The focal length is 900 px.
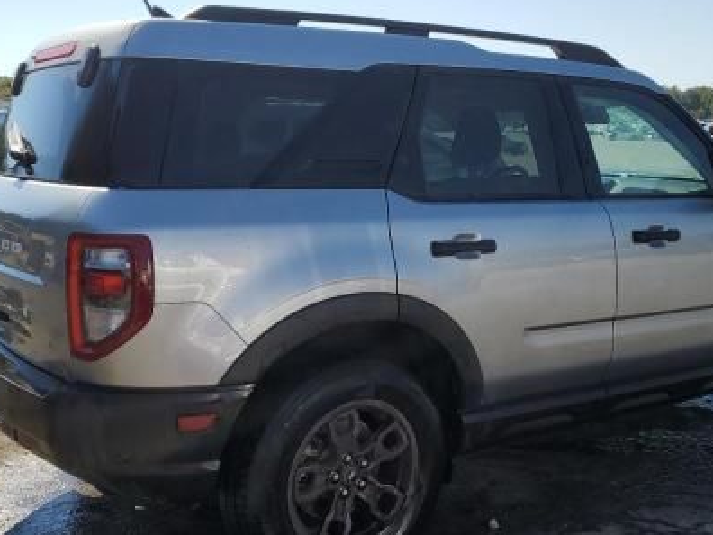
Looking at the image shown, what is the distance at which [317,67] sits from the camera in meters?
3.26

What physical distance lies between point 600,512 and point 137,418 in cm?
218

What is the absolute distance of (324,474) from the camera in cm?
321

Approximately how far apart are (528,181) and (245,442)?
1.58 meters

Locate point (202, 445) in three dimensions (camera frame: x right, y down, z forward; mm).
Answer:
(-499, 579, 2919)

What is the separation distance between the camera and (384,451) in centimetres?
333

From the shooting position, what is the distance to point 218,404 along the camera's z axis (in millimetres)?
2894

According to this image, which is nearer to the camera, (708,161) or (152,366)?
(152,366)

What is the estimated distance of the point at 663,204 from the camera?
4.08m

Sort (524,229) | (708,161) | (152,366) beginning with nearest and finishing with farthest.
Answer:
(152,366) → (524,229) → (708,161)

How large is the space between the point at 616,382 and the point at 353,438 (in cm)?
137

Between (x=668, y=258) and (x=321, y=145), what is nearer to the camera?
(x=321, y=145)

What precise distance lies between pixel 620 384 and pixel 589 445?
3.05 ft

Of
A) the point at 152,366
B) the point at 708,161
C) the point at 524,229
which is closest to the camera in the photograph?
the point at 152,366

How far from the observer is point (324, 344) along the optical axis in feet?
10.5

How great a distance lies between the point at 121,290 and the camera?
276 centimetres

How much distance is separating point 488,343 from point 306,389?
802mm

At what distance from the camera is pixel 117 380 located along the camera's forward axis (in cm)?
281

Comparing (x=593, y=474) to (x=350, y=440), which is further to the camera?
(x=593, y=474)

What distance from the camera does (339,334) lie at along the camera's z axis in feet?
10.5

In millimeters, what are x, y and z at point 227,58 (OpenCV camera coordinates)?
(-438, -712, 3083)

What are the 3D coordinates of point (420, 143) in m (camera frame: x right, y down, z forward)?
(0.24, -0.47, 3.42)

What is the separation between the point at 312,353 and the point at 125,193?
0.87 m
